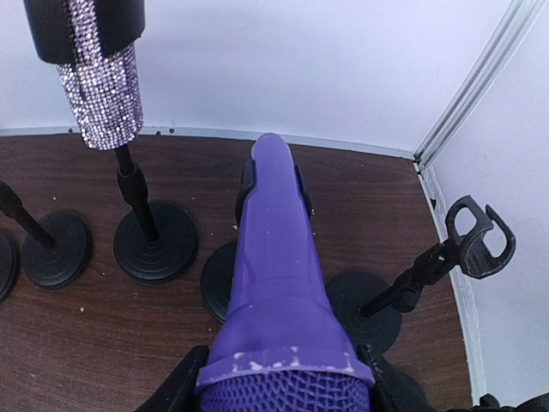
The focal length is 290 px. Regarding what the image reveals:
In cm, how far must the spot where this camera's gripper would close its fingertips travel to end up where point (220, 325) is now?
24.0

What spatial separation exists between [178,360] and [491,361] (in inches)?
18.18

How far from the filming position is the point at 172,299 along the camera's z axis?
0.31 meters

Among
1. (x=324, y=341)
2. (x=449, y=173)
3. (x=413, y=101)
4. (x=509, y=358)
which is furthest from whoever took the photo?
(x=449, y=173)

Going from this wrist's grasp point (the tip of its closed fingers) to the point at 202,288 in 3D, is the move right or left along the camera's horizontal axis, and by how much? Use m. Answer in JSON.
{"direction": "left", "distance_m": 0.089}

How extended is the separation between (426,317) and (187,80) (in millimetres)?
494

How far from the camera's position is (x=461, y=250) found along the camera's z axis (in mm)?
144

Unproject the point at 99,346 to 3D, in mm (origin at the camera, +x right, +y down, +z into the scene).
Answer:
(-205, 162, 261)

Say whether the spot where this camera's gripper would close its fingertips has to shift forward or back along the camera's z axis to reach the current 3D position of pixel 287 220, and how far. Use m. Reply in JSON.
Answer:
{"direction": "forward", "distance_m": 0.028}

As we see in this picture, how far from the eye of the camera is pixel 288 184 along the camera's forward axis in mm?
150

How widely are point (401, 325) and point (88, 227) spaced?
440 millimetres

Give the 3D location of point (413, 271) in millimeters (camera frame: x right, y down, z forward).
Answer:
(110, 55, 215)

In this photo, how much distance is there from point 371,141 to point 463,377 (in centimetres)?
44.0

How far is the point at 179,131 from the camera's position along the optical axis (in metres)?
0.47

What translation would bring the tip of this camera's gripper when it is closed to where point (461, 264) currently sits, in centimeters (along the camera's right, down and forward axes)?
(10.7, -1.8, 5.5)

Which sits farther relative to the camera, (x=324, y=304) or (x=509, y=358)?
(x=509, y=358)

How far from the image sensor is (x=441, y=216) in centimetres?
51.3

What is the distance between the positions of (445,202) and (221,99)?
45.3 cm

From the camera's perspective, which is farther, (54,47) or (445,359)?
(445,359)

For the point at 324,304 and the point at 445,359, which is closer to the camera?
the point at 324,304

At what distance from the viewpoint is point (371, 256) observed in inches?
15.41

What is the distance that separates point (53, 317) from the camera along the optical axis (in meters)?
0.26

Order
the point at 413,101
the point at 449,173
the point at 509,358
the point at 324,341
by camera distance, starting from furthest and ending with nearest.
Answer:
the point at 449,173 > the point at 413,101 > the point at 509,358 > the point at 324,341

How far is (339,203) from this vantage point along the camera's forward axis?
0.43 meters

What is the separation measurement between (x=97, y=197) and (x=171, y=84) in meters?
0.20

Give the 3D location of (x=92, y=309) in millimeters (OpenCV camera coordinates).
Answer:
(-222, 126, 282)

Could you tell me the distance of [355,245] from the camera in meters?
0.40
